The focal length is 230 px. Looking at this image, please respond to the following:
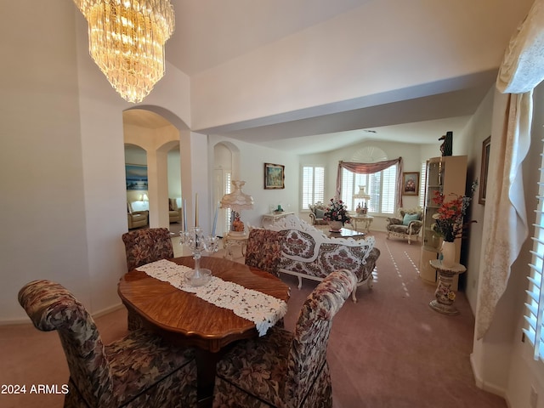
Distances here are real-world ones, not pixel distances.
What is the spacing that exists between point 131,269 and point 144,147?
4.36 metres

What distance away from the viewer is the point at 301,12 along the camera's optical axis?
7.27 ft

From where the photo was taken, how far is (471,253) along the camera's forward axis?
3096 millimetres

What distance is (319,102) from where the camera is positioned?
2350 millimetres

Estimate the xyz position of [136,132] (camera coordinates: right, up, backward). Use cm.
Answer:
(-326, 173, -550)

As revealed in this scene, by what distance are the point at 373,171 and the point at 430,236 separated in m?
4.22

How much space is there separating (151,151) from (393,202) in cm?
733

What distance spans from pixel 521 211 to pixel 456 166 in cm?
235

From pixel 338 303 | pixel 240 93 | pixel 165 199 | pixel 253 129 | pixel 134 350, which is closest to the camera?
pixel 338 303

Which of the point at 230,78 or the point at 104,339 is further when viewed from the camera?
the point at 230,78

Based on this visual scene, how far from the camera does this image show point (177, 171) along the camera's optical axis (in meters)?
9.29

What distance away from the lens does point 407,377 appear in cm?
183

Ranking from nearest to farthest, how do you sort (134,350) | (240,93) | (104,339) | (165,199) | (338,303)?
(338,303) < (134,350) < (104,339) < (240,93) < (165,199)

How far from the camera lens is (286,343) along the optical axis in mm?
1490

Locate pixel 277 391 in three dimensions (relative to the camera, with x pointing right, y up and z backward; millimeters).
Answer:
(29, -986, -1204)

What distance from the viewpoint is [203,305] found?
148 cm

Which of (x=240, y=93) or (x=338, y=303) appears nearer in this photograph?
(x=338, y=303)

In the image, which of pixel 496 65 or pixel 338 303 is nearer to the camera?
pixel 338 303

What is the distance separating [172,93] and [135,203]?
6430mm

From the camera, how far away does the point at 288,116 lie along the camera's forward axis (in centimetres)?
276

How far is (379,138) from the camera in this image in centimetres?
729

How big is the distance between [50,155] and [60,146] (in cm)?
13

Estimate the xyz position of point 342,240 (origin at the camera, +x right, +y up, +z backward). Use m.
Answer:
(0.92, -0.49, -3.01)
